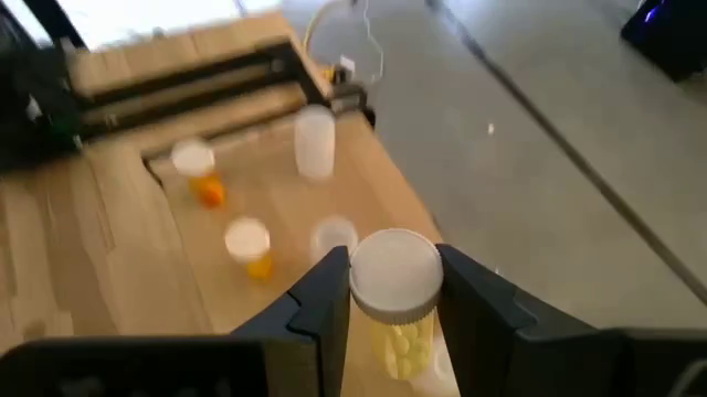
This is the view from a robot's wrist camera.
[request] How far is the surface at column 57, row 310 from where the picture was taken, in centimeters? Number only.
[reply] 38
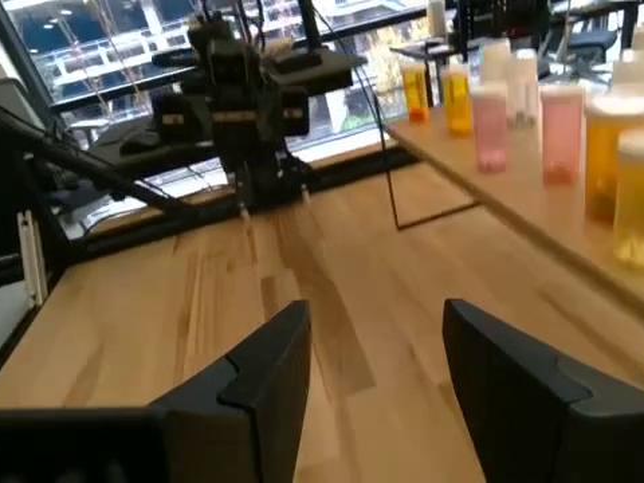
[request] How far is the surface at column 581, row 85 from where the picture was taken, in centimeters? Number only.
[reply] 26
